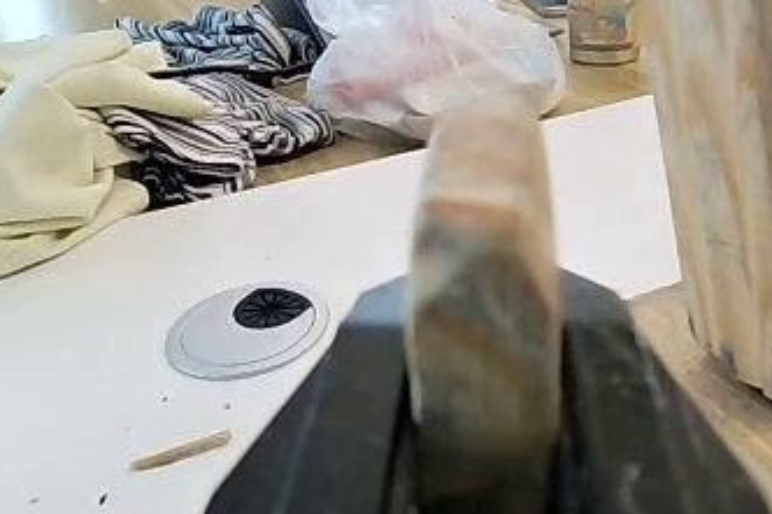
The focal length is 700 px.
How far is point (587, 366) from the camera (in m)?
0.067
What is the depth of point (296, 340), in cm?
21.0
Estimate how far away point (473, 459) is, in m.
0.065
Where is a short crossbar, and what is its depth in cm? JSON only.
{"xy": [487, 287], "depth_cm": 5.9}
